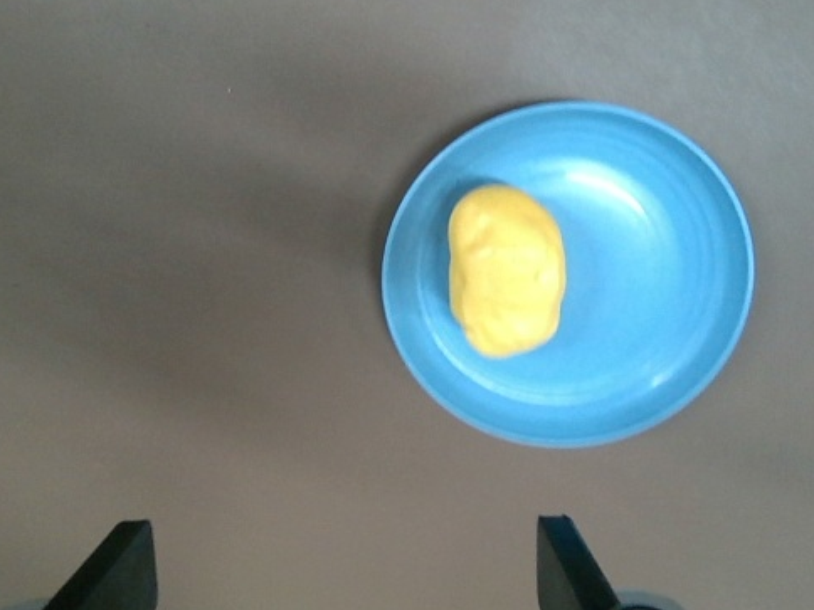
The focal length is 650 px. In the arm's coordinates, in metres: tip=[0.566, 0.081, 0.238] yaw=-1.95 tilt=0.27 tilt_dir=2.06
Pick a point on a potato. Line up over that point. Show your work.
Potato: pixel (505, 269)
Going straight down, the gripper lands at: (435, 275)
Gap right in the picture: about 0.039 m
Gap up in the picture: about 0.018 m
Picture right, in the arm's axes = (cos(yaw), sin(yaw)) = (cos(-1.95), sin(-1.95)) = (-0.370, -0.929)
Picture up, in the arm's axes = (-sin(yaw), cos(yaw)) = (0.929, -0.370)
Move = gap right * picture right + gap up * picture up = 0.039 * (-0.370, -0.929) + 0.018 * (0.929, -0.370) = (0.002, -0.043) m
Target = tip + move = (0.566, 0.081) + (0.002, -0.043) = (0.568, 0.038) m
Distance to move = sqrt(0.002^2 + (-0.043)^2) = 0.043 m
Lined up to begin with (within 0.02 m)? 0.043 >= 0.02, so no
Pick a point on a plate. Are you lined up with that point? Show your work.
Plate: pixel (670, 273)
Going straight down, the gripper lands at: (435, 275)
Gap right in the picture: about 0.129 m
Gap up in the picture: about 0.006 m
Picture right, in the arm's axes = (cos(yaw), sin(yaw)) = (cos(-1.95), sin(-1.95)) = (-0.370, -0.929)
Picture up, in the arm's axes = (-sin(yaw), cos(yaw)) = (0.929, -0.370)
Move = gap right * picture right + gap up * picture up = 0.129 * (-0.370, -0.929) + 0.006 * (0.929, -0.370) = (-0.042, -0.122) m
Target = tip + move = (0.566, 0.081) + (-0.042, -0.122) = (0.524, -0.041) m
Distance to move = sqrt((-0.042)^2 + (-0.122)^2) = 0.129 m
Lined up (within 0.02 m)? 0.129 >= 0.02, so no
